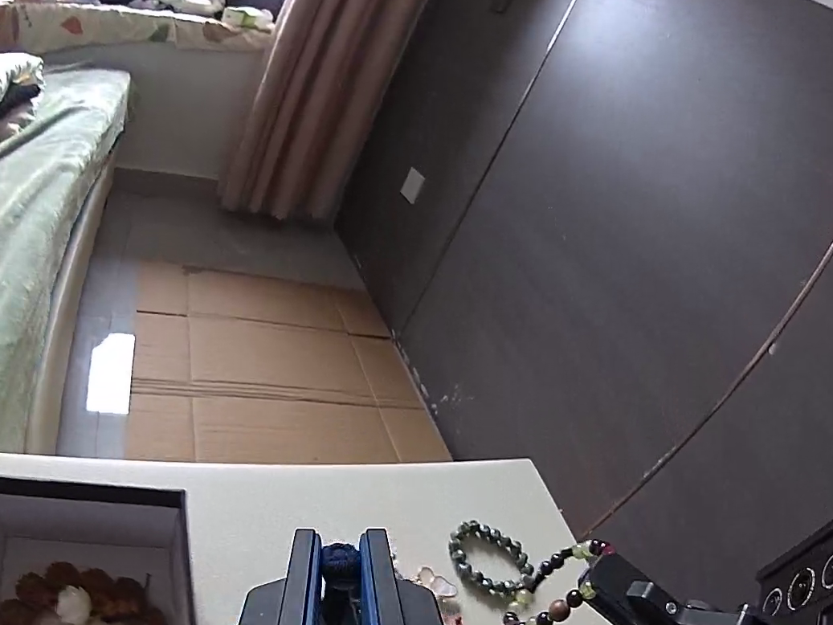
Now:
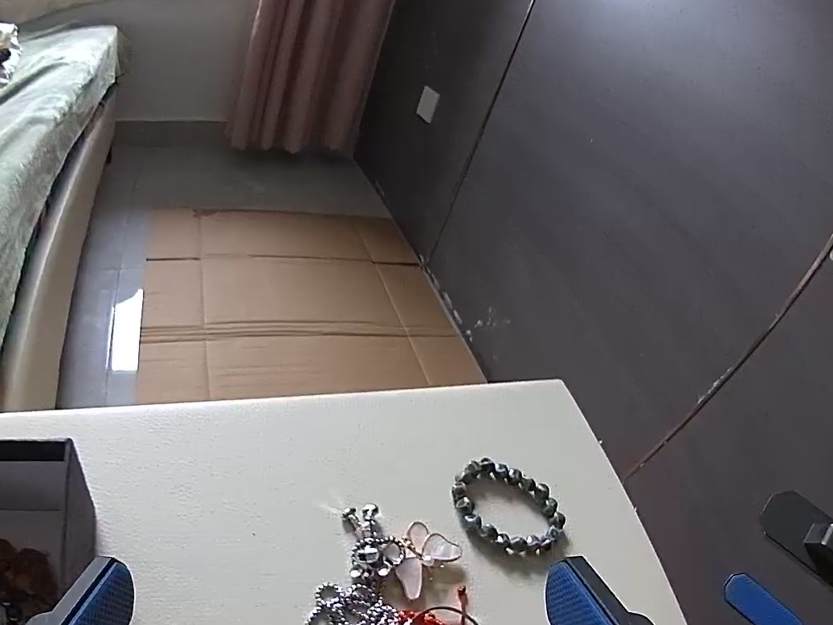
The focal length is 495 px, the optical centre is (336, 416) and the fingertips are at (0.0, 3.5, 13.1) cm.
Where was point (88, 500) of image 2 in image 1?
[187, 541]
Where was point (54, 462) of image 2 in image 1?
[168, 508]
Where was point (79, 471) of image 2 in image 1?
[185, 518]
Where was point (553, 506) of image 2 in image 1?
[524, 559]
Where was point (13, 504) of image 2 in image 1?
[107, 539]
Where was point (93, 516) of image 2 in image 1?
[188, 555]
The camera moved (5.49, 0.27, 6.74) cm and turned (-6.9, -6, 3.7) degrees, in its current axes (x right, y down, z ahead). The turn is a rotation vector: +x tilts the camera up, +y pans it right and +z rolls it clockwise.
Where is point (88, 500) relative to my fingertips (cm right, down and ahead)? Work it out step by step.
Match in image 1: (187, 541)
Lens distortion: too large to triangulate
Depth ~ 19.8 cm
Right of the camera ~ -11.0 cm
Down from the camera ~ 3.7 cm
From the fingertips = (right, down, depth) - fingertips = (-11.0, 3.7, 19.8) - (0.0, 3.5, 13.1) = (-11.0, 0.2, 6.7) cm
Between the fingers? no
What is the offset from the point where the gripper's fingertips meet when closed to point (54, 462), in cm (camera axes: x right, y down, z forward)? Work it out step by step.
Match in image 1: (168, 508)
Lens distortion: too large to triangulate
Depth ~ 17.9 cm
Right of the camera ~ -11.6 cm
Down from the camera ~ 1.9 cm
From the fingertips = (right, down, depth) - fingertips = (-11.6, 1.9, 17.9) - (0.0, 3.5, 13.1) = (-11.6, -1.6, 4.8) cm
Between the fingers? no
